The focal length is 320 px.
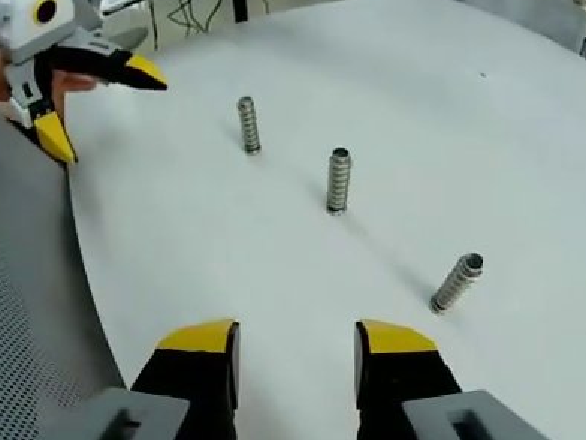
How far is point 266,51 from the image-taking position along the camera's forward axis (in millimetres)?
477

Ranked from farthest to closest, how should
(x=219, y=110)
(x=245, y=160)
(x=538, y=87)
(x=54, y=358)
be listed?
(x=538, y=87) > (x=219, y=110) > (x=245, y=160) > (x=54, y=358)

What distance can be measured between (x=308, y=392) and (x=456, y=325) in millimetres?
104

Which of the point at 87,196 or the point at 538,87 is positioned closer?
the point at 87,196

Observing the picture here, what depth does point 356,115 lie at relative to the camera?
0.337m

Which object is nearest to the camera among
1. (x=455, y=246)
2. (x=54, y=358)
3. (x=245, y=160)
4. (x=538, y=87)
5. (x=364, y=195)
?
(x=54, y=358)

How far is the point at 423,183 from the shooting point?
267mm

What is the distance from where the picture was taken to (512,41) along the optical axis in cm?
56.0

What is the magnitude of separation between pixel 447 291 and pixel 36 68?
1.236ft

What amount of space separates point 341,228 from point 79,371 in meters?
0.224

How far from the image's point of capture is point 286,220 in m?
0.248

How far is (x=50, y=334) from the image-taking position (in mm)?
174

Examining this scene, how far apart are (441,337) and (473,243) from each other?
85mm

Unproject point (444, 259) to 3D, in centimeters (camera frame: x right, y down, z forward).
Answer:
(11.2, 3.2, 21.7)

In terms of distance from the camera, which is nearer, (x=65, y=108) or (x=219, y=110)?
(x=219, y=110)

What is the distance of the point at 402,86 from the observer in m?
0.383

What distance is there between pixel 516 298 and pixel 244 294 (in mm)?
198

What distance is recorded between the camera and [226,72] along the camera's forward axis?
43.1 centimetres

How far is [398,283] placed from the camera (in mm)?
208

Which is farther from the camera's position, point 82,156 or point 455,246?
point 82,156

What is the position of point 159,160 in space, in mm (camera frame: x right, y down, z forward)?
(-139, -59, 305)

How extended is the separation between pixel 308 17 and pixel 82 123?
1.737 feet

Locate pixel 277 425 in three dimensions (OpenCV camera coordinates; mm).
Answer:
(-8, 118, 154)
